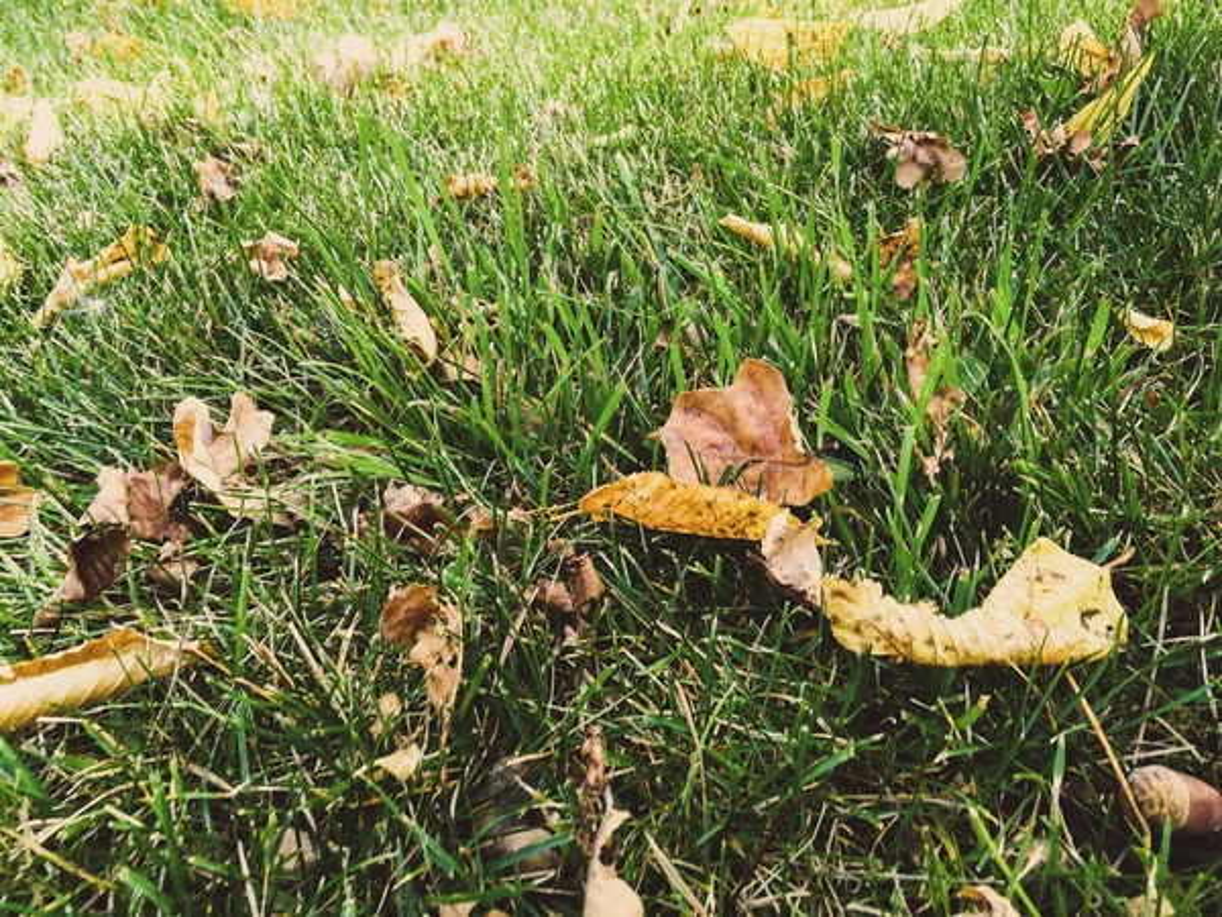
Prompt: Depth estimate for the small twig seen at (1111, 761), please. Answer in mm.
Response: Maybe 304 mm.

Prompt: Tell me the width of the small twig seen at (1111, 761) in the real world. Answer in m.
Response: Roughly 0.002 m.

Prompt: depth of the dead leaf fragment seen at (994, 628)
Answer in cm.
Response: Close to 32.2 cm.

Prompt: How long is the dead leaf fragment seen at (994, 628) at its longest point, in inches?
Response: Probably 2.8 in.

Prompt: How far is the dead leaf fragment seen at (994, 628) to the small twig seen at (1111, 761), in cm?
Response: Roughly 4.0 cm.

